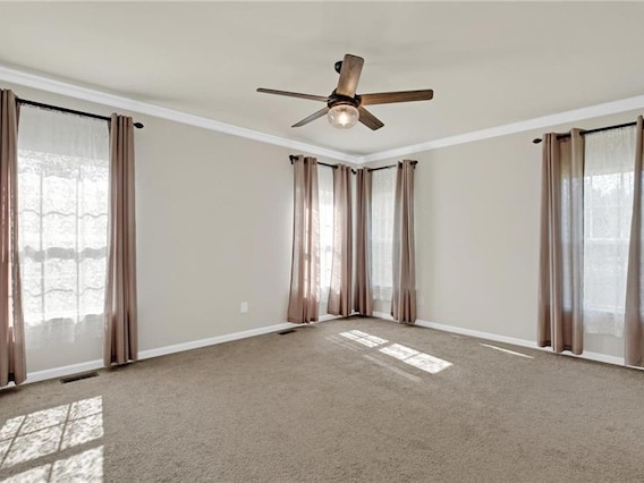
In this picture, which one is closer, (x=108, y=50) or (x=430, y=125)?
(x=108, y=50)

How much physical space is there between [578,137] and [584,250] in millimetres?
1167

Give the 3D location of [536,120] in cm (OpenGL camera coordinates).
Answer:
(245, 138, -422)

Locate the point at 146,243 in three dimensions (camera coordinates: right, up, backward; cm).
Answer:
(-182, -2, -387)

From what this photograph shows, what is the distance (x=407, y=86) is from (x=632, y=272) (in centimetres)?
273

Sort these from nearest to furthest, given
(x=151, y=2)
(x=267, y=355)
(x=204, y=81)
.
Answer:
(x=151, y=2) → (x=204, y=81) → (x=267, y=355)

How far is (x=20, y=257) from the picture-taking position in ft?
10.1

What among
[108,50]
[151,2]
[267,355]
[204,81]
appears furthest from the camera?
[267,355]

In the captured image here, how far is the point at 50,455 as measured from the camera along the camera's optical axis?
212cm

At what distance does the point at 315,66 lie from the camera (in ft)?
9.62

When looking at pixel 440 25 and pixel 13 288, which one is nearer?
pixel 440 25

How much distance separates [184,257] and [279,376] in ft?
5.80

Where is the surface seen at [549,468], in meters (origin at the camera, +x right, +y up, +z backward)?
(1.23, -1.23, -2.00)

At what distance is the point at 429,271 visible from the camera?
528 cm

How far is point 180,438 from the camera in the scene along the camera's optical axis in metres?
2.29

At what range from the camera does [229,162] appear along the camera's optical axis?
456 cm

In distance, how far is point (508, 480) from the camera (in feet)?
6.25

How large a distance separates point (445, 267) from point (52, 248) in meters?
4.46

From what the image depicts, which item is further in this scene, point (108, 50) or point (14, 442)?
point (108, 50)

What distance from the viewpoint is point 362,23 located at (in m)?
2.35

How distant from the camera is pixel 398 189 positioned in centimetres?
548

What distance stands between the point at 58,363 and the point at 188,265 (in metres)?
1.46

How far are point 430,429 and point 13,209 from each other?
3.54m
